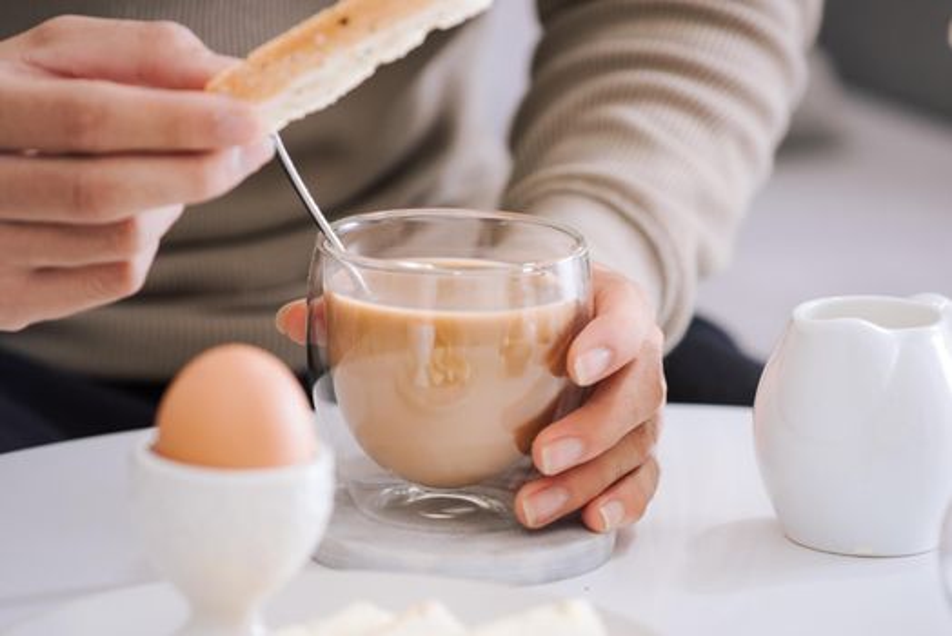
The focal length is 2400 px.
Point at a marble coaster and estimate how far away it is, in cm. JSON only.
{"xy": [462, 547], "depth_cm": 80.4}
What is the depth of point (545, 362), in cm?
81.3
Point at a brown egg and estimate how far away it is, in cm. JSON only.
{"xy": [237, 413], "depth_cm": 63.2}
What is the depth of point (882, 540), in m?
0.817
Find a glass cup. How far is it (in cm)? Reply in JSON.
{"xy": [444, 358], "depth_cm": 80.1}
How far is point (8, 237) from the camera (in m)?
0.822
